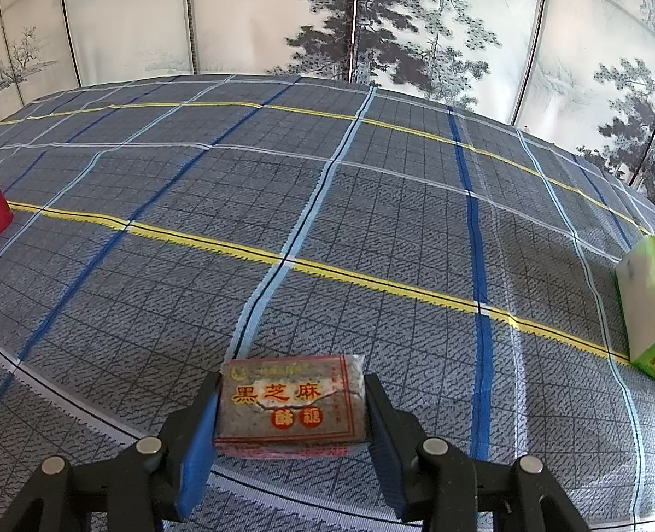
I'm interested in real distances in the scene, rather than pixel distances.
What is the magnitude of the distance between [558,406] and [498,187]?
0.192 meters

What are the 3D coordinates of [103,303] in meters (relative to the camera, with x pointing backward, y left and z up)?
(-0.139, 0.111, -0.017)

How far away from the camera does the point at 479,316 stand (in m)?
0.157

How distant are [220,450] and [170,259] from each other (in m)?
0.109

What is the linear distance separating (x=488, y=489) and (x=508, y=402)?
0.075 metres

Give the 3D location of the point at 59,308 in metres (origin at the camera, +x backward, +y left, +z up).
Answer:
(-0.133, 0.139, -0.019)

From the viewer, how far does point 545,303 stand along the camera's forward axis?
0.554 feet

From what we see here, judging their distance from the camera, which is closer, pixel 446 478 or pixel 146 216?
pixel 446 478

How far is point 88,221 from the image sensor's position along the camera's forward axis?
0.182 meters

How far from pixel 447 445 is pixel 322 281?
10.3 centimetres

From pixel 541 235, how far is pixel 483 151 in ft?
0.434

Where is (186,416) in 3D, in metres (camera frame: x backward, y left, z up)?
(-0.083, 0.040, -0.043)

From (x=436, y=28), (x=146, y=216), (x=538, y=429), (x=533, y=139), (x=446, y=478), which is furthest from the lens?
(x=436, y=28)

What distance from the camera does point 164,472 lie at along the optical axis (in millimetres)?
63

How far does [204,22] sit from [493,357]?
107.3 cm

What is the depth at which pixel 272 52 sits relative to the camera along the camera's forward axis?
2.624 ft

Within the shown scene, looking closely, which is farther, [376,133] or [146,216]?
[376,133]

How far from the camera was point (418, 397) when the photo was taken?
125 millimetres

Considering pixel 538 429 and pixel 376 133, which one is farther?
pixel 376 133

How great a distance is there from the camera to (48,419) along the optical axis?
0.094 m

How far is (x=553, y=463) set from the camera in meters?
0.103

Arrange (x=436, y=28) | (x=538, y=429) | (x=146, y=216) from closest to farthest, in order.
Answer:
(x=538, y=429) < (x=146, y=216) < (x=436, y=28)

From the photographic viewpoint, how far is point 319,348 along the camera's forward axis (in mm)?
137
